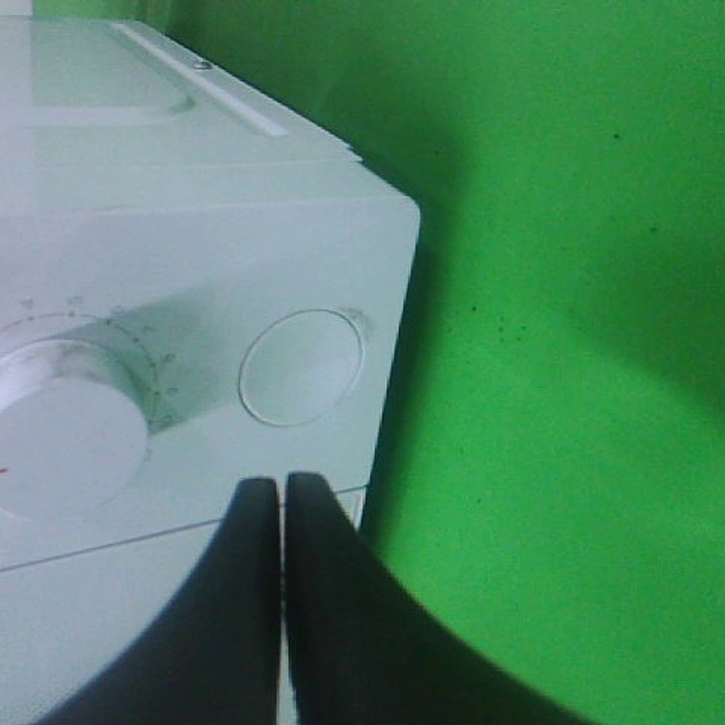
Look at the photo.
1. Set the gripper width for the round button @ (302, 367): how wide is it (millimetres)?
34 mm
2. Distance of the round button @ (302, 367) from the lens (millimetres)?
190 mm
